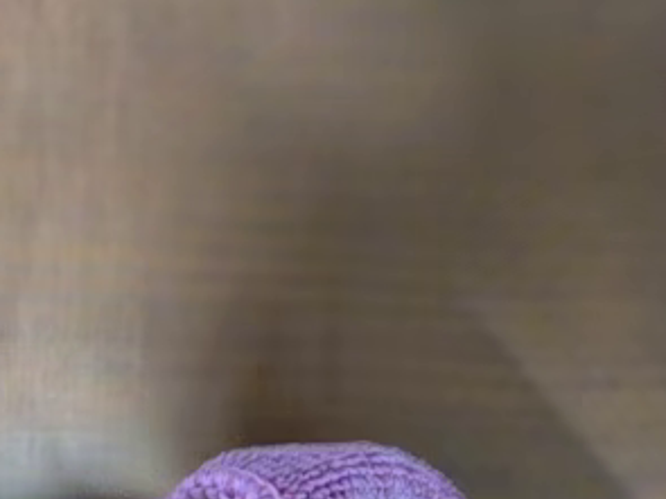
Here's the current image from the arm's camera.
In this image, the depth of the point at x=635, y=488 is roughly 16.1 centimeters.
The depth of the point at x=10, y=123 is 15.2 centimeters.
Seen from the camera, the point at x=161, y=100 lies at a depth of 15.8 centimeters.
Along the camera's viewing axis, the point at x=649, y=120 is 17.5 centimeters out.
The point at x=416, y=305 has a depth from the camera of 16.0 centimeters.
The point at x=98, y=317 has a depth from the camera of 14.9 centimeters.
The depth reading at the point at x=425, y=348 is 15.8 centimeters.
